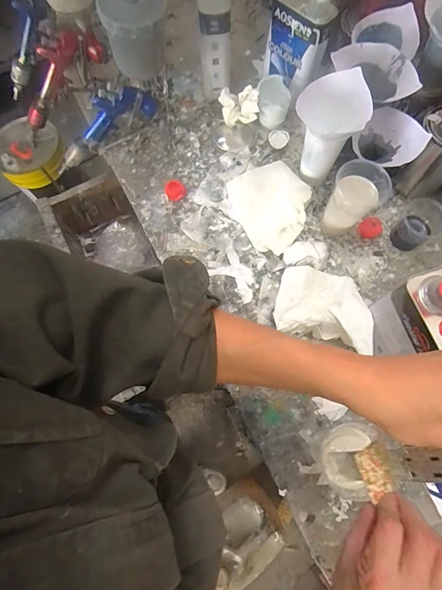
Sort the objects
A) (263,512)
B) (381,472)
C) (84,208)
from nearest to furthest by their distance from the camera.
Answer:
(381,472)
(84,208)
(263,512)

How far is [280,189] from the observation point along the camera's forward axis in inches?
26.13

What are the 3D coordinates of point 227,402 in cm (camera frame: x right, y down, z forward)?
(2.6, 43.2, 138.9)

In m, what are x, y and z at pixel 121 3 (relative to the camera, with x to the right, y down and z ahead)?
(-0.150, -0.439, 0.518)

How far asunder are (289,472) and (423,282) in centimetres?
34.9

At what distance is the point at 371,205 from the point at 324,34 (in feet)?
1.118

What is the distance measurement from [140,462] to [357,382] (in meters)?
0.192

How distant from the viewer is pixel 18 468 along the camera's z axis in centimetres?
21.9

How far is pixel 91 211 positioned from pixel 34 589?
2.681 feet

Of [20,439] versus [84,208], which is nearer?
[20,439]

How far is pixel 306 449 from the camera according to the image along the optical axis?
55.9 centimetres

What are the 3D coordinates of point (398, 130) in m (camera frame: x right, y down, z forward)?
(0.325, -0.300, 0.630)

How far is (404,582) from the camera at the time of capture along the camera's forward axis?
0.249 metres

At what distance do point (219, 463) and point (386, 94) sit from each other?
1.250 meters

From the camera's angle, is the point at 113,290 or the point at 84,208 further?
the point at 84,208

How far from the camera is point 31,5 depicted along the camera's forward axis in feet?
2.495

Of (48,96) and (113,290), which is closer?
(113,290)

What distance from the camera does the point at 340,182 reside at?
0.590 meters

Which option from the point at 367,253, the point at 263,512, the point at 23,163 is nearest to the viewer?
the point at 367,253

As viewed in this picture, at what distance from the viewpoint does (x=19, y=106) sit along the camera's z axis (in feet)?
6.080

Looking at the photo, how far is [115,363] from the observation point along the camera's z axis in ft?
0.944

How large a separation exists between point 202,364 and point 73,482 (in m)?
0.121

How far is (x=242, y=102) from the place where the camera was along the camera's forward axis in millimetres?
716
